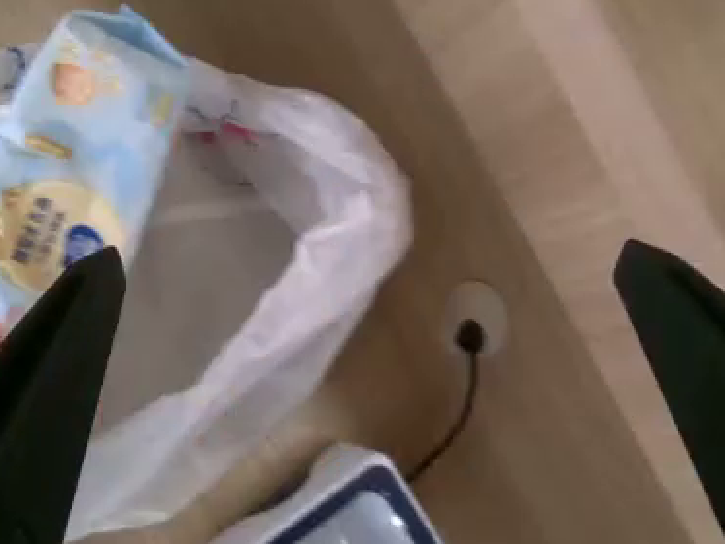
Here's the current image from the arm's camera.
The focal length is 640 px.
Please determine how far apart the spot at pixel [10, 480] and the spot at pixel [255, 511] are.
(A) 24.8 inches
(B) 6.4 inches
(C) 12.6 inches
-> (C)
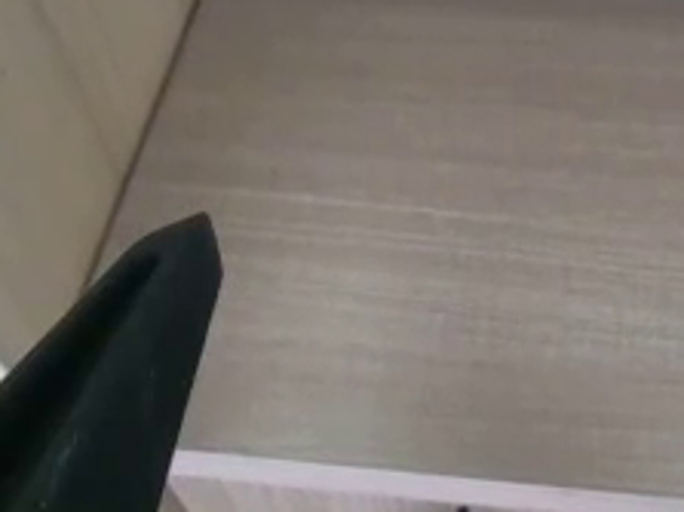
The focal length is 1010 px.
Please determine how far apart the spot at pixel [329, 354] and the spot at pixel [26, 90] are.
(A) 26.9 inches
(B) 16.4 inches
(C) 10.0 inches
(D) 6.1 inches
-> (D)
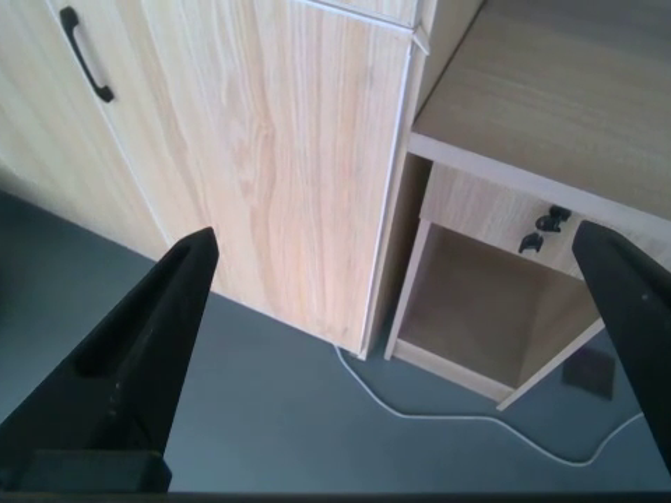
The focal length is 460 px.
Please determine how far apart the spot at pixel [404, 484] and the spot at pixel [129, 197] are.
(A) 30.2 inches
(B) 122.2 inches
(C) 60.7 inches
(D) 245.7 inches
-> (A)
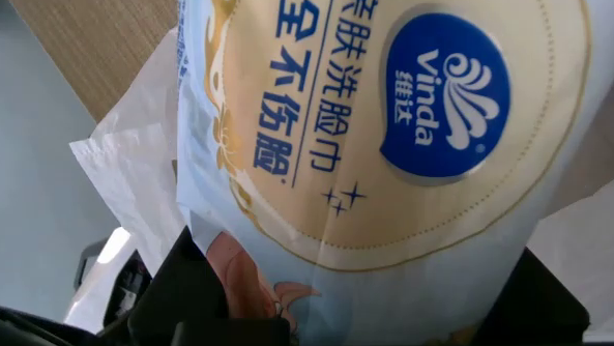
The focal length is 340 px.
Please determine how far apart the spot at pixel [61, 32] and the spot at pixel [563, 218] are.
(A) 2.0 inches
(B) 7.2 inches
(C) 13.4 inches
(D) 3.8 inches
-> (C)
